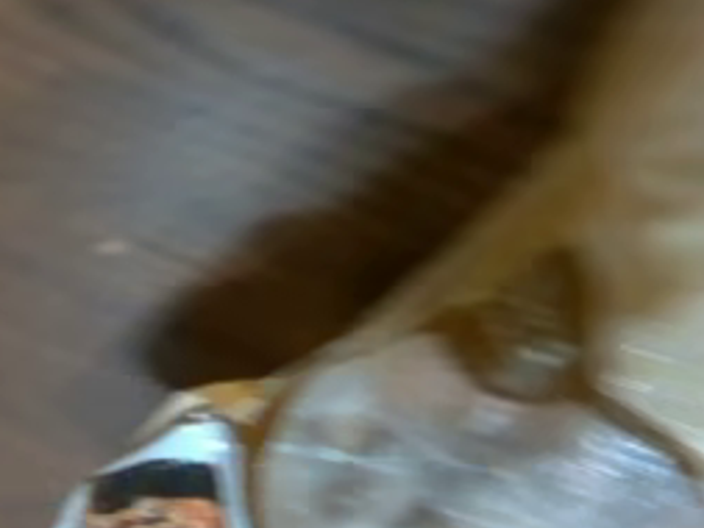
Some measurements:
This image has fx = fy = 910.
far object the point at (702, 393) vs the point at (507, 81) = point at (507, 81)
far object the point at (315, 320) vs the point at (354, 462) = point at (315, 320)
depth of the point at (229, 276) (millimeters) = 168
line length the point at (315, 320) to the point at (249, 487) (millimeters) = 33
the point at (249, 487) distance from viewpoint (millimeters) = 158
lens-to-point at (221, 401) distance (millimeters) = 154
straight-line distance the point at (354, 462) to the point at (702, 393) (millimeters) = 52
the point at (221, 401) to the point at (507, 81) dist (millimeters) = 69
